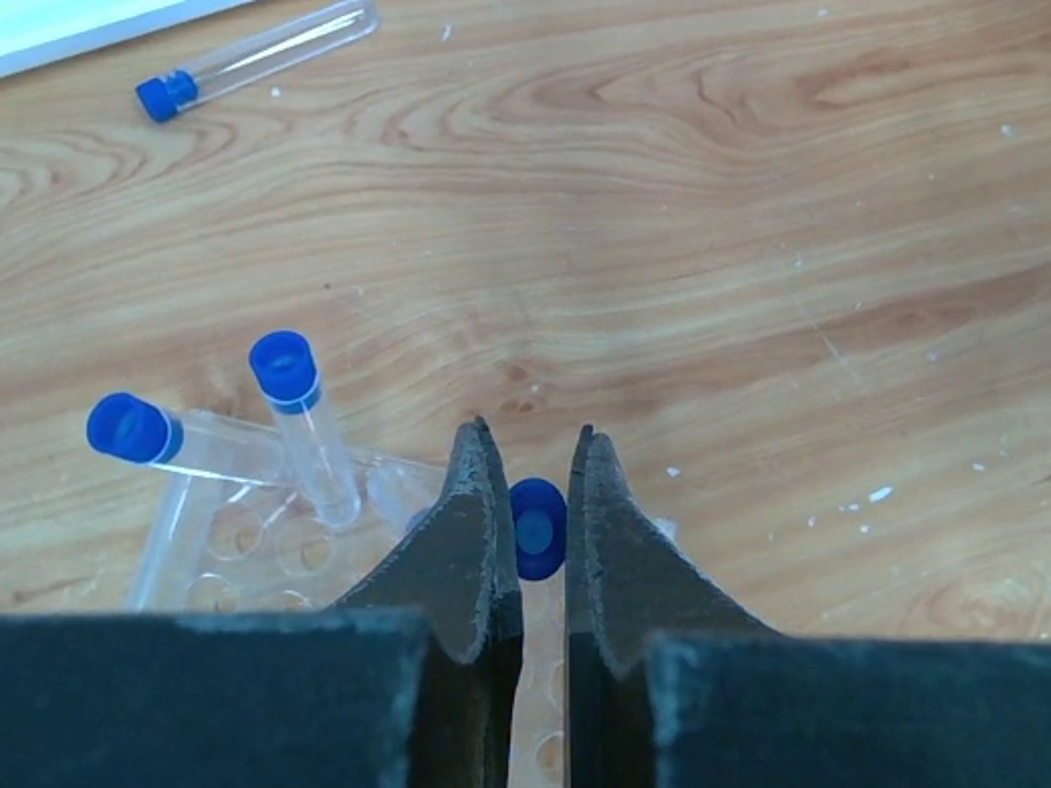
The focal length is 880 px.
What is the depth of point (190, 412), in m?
0.260
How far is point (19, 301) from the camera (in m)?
0.262
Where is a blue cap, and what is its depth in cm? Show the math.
Pixel: (134, 430)
Edges: (89, 414), (181, 445)
Size in pixels = √((181 − 89)² + (445 − 414)²) = 97 px
Physical size ≈ 1.9 cm
Depth = focal length × physical size ÷ size in pixels = 880 × 1.9 ÷ 97 = 17.2 cm
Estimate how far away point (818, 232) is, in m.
0.312
